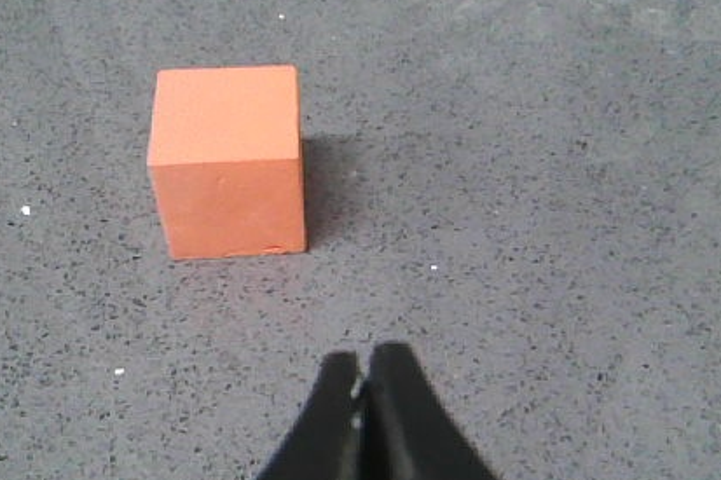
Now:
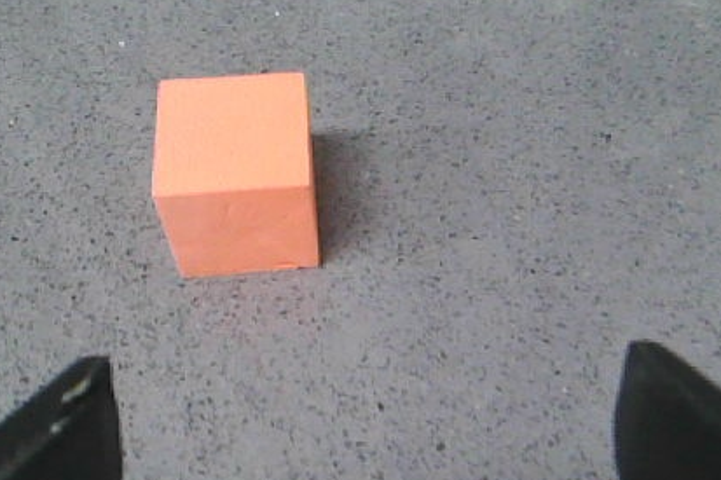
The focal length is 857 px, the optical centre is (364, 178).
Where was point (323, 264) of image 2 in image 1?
[309, 250]
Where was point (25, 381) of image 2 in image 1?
[14, 348]
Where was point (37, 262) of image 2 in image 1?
[32, 244]
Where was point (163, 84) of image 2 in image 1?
[162, 74]
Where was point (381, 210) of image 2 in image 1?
[366, 204]
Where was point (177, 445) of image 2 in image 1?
[160, 407]
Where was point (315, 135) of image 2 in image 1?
[304, 138]
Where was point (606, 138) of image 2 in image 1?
[582, 146]
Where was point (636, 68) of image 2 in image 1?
[610, 86]
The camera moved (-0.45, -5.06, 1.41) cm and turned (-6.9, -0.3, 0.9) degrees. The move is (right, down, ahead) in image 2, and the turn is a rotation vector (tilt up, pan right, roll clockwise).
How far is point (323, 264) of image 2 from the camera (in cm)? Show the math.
Match in image 1: (309, 250)
Lens distortion: small
Corrected for the turn = (309, 250) rotated by (6.9, 0.3, -0.9) degrees = (314, 147)
Disparity in y = 147 − 264 = -117 px
Pixels from centre = 147 − 178 = -31 px
Depth = (focal length × move down − pixels from centre × move ahead) ÷ disparity = (857 × (-5.06) − (-31) × 1.41) ÷ (-117) = (-4336.42 − (-43.71)) ÷ (-117) = -4292.71 ÷ (-117) = 36.7 cm
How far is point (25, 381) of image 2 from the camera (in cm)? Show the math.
Match in image 1: (14, 348)
Lens distortion: small
Corrected for the turn = (14, 348) rotated by (6.9, 0.3, -0.9) degrees = (27, 248)
Disparity in y = 248 − 381 = -133 px
Pixels from centre = 248 − 178 = 70 px
Depth = (focal length × move down − pixels from centre × move ahead) ÷ disparity = (857 × (-5.06) − 70 × 1.41) ÷ (-133) = (-4336.42 − 98.7) ÷ (-133) = -4435.12 ÷ (-133) = 33.3 cm
